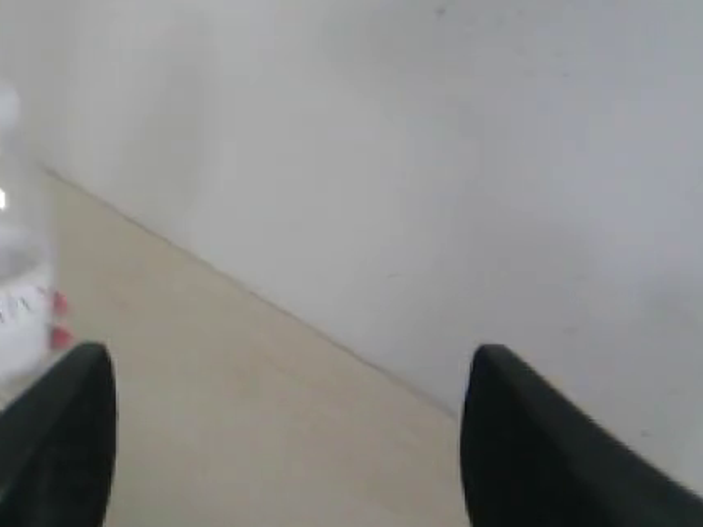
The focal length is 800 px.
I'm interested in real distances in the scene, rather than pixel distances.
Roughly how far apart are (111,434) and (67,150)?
29.43 inches

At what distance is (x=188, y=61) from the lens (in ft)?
2.170

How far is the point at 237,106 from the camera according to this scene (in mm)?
646

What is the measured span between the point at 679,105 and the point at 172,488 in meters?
0.374

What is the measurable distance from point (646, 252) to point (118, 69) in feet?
1.568

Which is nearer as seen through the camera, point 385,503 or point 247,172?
point 385,503

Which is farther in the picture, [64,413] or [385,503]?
[385,503]

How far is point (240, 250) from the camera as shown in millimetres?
702

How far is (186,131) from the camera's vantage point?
2.269 feet

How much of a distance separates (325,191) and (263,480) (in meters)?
0.218

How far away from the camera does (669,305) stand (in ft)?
1.642

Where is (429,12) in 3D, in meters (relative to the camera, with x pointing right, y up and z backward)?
(0.052, 0.165, -0.521)

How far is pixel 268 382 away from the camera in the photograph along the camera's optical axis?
0.613m

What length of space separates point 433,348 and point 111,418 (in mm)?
512

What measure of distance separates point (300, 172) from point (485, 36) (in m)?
0.191

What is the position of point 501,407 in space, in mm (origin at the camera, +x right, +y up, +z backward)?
(19, -18, -106)

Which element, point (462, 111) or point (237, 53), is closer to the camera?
point (462, 111)

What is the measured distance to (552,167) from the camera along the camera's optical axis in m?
0.511

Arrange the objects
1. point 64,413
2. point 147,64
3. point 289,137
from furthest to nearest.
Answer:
1. point 147,64
2. point 289,137
3. point 64,413

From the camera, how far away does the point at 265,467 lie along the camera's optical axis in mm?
538

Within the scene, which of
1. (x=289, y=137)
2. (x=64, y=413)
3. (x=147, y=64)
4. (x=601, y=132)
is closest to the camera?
(x=64, y=413)

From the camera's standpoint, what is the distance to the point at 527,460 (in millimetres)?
98

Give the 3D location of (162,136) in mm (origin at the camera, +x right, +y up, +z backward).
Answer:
(-171, 115, -712)
